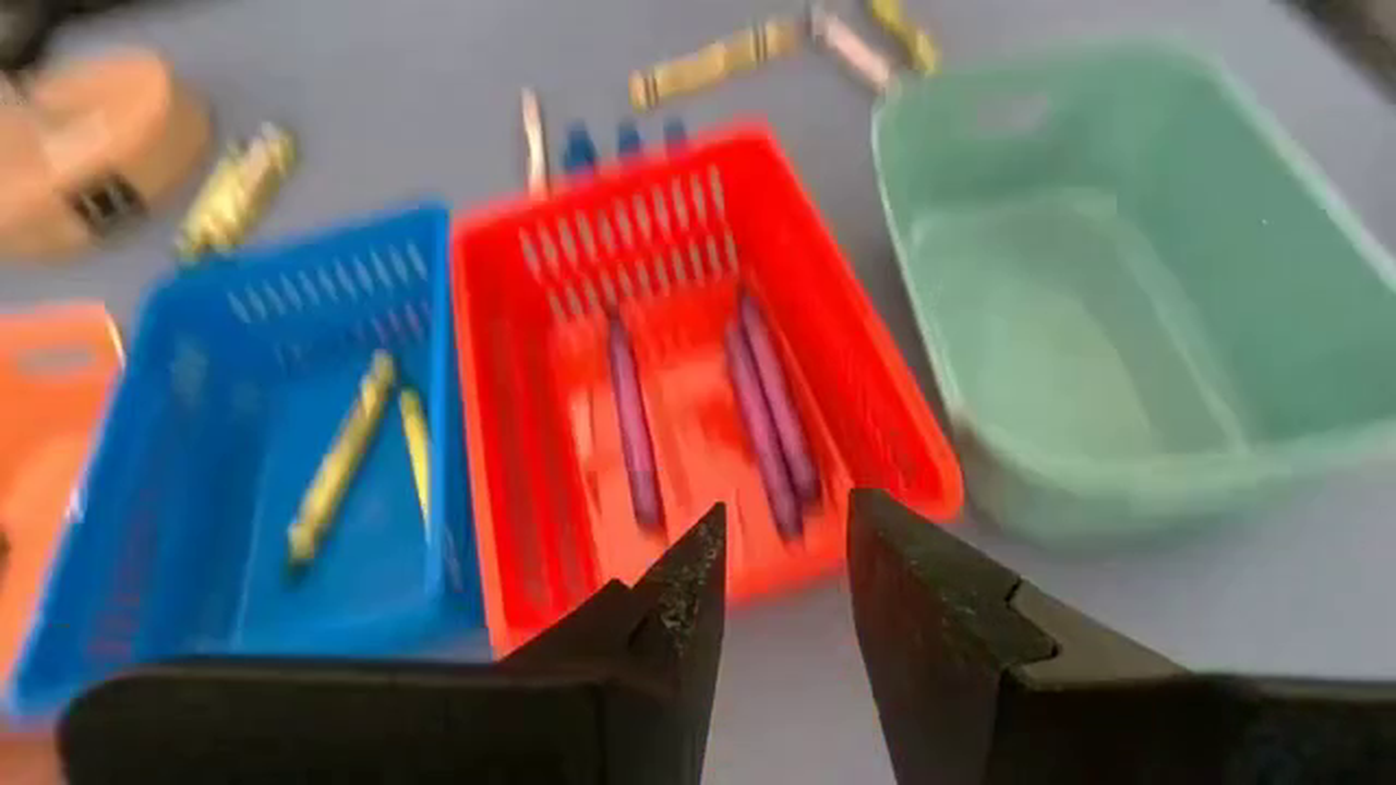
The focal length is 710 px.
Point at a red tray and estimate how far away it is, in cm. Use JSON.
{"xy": [690, 225], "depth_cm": 25.7}
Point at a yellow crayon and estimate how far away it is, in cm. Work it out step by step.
Location: (341, 461)
Edges: (292, 563), (390, 358)
Apparent size = sqrt((390 - 292)^2 + (563 - 358)^2) = 227 px
Actual size: about 8.2 cm
Distance from the camera = focal length * actual size / apparent size = 710 * 8.2 / 227 = 25.6 cm
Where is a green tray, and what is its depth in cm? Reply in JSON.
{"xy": [1146, 271], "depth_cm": 24.0}
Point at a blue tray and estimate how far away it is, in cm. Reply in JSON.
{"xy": [265, 325], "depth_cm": 26.7}
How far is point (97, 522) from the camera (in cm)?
20.1
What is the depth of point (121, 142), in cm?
36.0
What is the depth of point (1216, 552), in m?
0.194
